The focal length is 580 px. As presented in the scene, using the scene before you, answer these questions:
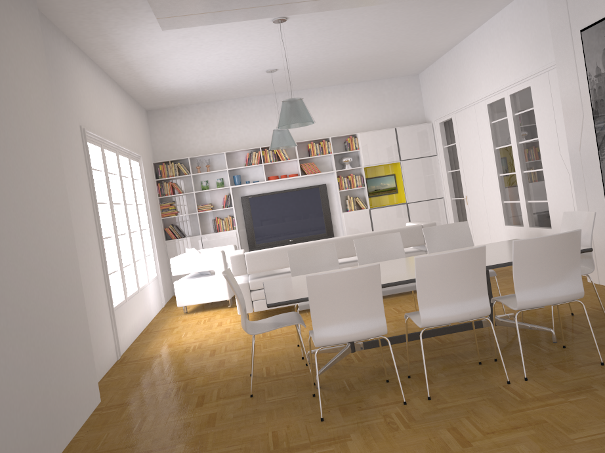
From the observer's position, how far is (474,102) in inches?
354

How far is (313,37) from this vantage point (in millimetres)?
7626

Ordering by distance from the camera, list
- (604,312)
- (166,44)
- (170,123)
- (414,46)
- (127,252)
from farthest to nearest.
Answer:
(170,123) > (414,46) > (127,252) > (166,44) > (604,312)

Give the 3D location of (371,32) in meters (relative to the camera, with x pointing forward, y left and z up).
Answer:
(7.82, -0.94, 2.65)

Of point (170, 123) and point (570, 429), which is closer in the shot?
point (570, 429)

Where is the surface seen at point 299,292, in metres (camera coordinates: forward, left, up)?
(4.29, 0.02, -0.48)

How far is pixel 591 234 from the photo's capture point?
4.63 meters

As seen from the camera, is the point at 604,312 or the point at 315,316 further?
the point at 604,312

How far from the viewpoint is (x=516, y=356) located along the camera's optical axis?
4312mm

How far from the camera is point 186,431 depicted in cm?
392

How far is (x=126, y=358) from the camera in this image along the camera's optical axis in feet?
20.6

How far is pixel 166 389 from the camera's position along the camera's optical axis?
493cm

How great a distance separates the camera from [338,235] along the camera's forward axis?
37.2 ft

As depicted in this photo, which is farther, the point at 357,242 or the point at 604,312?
the point at 357,242

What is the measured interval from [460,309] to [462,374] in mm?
634

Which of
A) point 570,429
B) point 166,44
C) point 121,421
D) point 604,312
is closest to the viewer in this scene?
point 570,429

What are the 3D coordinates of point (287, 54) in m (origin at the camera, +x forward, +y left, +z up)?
(8.33, 0.21, 2.49)

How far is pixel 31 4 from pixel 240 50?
11.4ft

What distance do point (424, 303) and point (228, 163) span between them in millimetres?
7854

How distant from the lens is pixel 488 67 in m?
8.34

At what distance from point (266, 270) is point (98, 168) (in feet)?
7.64

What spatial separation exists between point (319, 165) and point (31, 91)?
7.35 m

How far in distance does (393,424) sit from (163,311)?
20.5ft
